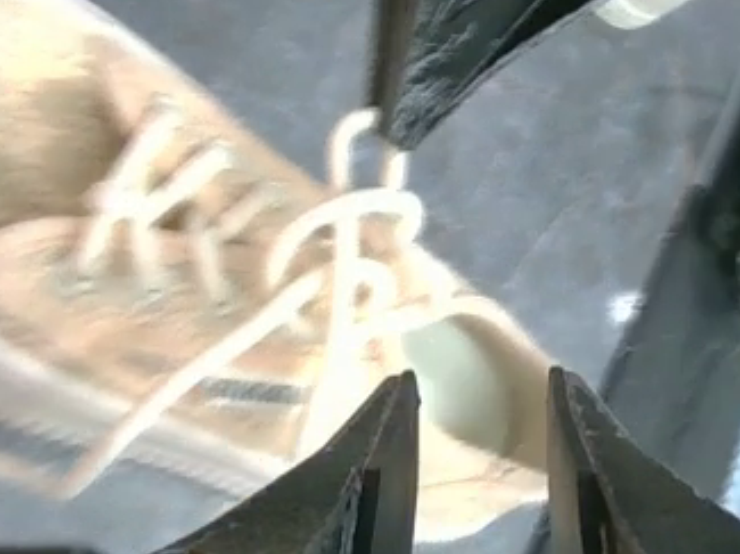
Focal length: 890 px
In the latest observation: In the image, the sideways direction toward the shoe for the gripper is left.
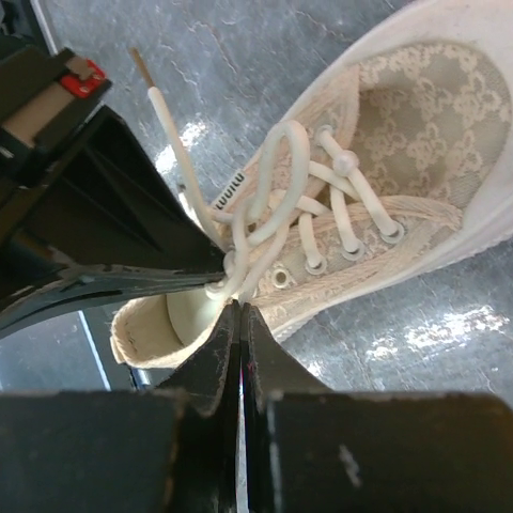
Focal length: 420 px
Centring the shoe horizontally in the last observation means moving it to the left.
